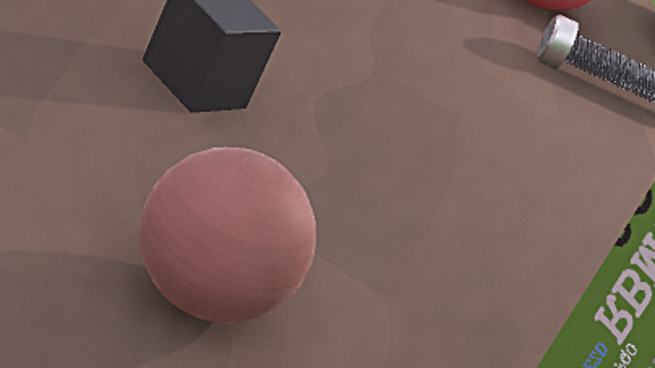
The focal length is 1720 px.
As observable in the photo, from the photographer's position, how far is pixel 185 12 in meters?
0.66

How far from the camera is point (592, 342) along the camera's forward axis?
0.55 metres

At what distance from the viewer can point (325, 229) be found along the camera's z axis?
0.64m

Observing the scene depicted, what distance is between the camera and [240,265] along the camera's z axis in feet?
1.74

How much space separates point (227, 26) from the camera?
2.136 feet

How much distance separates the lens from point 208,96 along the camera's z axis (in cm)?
66.6

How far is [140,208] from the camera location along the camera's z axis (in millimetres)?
600

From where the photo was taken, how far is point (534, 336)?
638 millimetres
